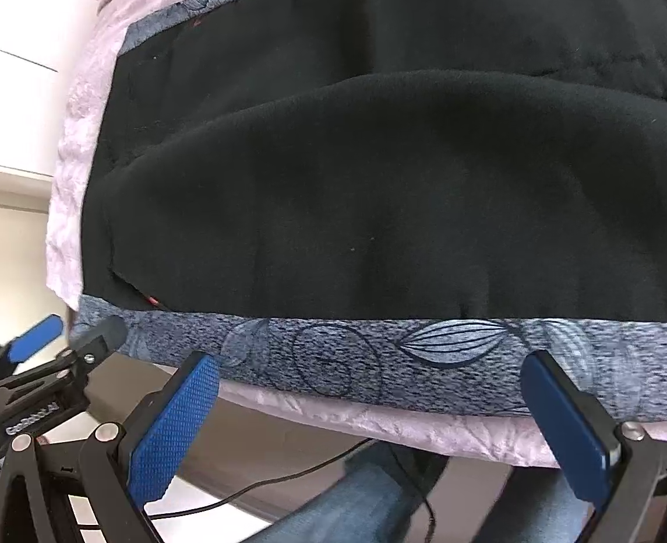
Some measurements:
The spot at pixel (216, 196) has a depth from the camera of 21 cm.
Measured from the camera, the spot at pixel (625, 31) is 10 cm away.
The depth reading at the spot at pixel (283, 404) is 21 cm.
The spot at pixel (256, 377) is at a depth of 20 cm.
